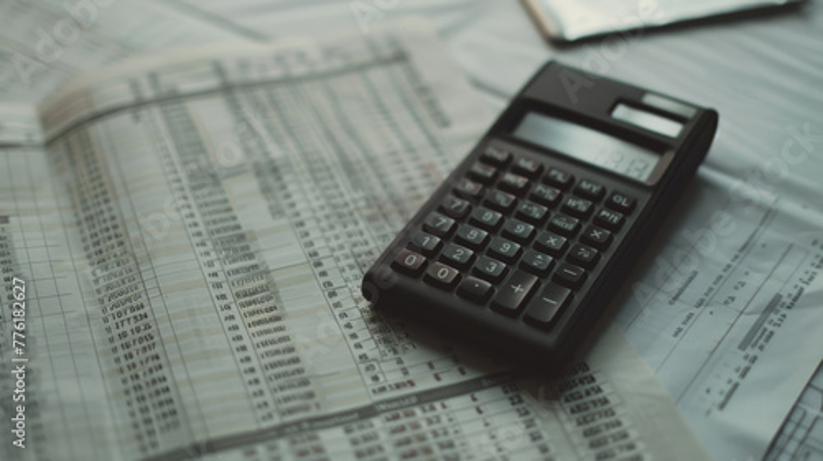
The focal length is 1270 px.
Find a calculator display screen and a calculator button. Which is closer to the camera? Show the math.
Calculator display screen: at (588, 145), depth ~ 50.0 cm
Calculator button: at (514, 292), depth ~ 44.2 cm
Comparison: 44.2 < 50.0
Closer to the camera: calculator button
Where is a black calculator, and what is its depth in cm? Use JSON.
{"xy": [544, 214], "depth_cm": 47.2}
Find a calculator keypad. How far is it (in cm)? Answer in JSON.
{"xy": [516, 236], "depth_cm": 46.4}
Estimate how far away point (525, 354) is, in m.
0.432
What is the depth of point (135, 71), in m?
0.557
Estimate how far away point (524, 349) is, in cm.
43.1
